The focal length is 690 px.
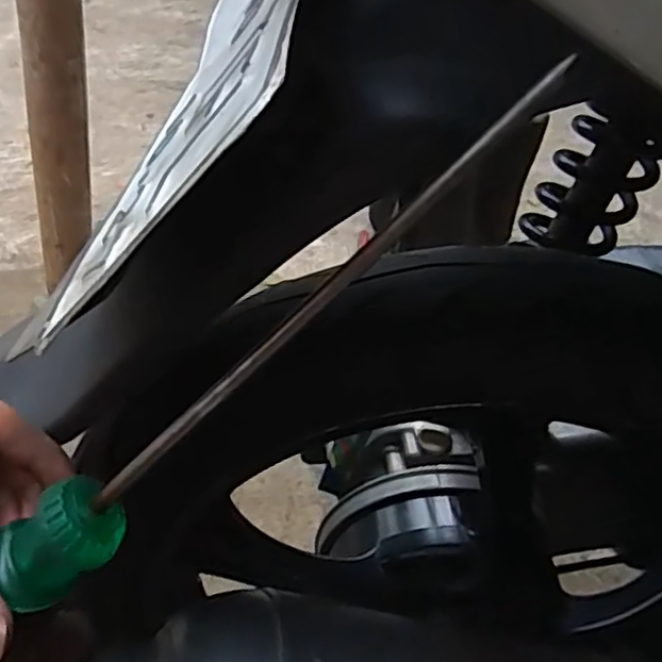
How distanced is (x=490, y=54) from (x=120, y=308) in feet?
0.527

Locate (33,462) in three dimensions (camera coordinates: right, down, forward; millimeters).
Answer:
(-108, 48, 250)

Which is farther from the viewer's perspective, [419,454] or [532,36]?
[419,454]

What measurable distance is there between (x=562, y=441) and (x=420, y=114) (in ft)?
1.159

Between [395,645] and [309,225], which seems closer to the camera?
[309,225]

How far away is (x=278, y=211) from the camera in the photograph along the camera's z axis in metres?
0.212

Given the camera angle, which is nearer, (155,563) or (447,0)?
(447,0)

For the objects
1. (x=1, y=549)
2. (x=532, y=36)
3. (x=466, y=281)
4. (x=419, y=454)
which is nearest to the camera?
(x=532, y=36)

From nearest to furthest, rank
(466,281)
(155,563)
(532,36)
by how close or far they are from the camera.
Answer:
(532,36), (466,281), (155,563)

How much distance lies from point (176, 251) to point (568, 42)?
0.458 feet

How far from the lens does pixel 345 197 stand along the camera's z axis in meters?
0.203

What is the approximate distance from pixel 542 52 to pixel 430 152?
0.037 metres

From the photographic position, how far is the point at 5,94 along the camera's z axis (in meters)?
1.422

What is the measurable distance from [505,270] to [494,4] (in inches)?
6.30

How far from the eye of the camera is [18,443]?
249 mm

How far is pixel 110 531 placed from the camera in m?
0.228

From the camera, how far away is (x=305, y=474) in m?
0.838

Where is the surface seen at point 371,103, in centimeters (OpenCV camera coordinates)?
(1.2, -6.5, 19.5)

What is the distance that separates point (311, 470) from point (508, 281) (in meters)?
0.573

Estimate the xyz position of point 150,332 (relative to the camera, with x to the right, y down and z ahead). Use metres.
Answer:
(-0.068, 0.001, 0.259)

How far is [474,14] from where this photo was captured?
18.1 cm

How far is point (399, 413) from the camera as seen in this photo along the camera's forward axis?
0.348m

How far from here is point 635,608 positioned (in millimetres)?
451
